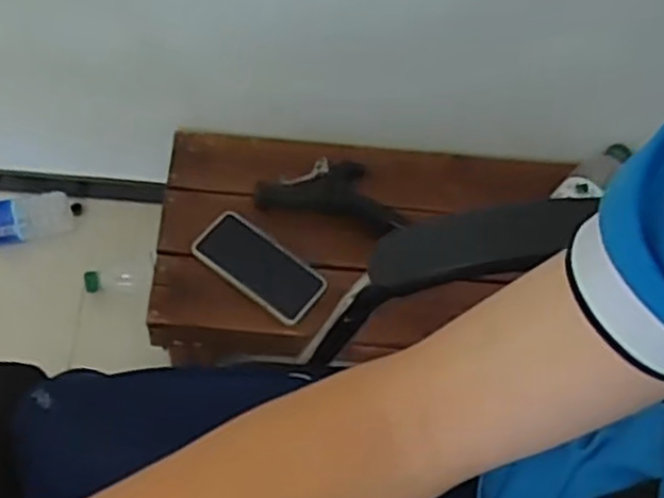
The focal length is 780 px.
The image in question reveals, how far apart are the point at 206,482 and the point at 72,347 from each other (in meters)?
0.80

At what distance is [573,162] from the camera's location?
1084 millimetres

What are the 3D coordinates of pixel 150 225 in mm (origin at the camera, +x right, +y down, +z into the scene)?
(-272, -36, 1146)

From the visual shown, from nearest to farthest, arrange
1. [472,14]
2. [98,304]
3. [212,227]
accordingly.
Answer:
[472,14] < [212,227] < [98,304]

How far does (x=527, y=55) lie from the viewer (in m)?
0.85

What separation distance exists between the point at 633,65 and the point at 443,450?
27.00 inches

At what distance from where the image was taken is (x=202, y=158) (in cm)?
101.6

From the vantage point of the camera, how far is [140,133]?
3.422 ft

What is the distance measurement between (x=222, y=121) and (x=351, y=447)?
723 millimetres

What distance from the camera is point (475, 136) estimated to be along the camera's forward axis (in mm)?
1021

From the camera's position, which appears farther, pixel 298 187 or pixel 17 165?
pixel 17 165

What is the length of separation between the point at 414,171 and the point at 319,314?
24.5 centimetres

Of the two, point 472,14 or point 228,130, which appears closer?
point 472,14

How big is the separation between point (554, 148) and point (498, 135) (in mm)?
87

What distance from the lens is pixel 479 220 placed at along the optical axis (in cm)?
49.3

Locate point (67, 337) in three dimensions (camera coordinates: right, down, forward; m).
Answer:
(-0.377, 0.127, 1.078)

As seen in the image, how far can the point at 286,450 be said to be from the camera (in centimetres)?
35.1

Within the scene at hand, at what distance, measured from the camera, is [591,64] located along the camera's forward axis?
0.89m

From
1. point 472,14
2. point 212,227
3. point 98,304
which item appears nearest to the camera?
point 472,14

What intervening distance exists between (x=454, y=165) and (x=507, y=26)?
29.1 cm

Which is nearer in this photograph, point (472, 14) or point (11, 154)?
point (472, 14)

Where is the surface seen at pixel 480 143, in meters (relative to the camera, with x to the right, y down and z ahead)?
(0.192, -0.138, 1.043)

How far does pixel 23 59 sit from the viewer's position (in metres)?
0.90
